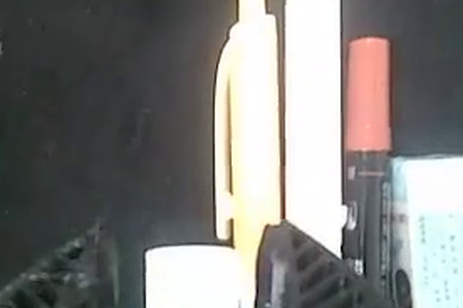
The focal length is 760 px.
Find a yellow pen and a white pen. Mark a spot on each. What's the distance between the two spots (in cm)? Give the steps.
Yellow pen: pixel (245, 183), depth: about 17.3 cm
White pen: pixel (312, 84), depth: about 17.2 cm
Gap across the image: about 2.7 cm
Depth gap = 17.3 - 17.2 = 0.1 cm
Straight-line distance = sqrt(gap across the image^2 + depth gap^2) = sqrt(2.7^2 + 0.1^2) = 2.7 cm
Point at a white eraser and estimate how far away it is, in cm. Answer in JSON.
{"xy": [440, 268], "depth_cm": 17.0}
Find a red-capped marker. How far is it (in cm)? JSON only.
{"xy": [366, 151], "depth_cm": 17.4}
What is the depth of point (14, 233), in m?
0.174
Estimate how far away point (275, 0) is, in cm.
18.0
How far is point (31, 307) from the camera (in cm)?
11.1
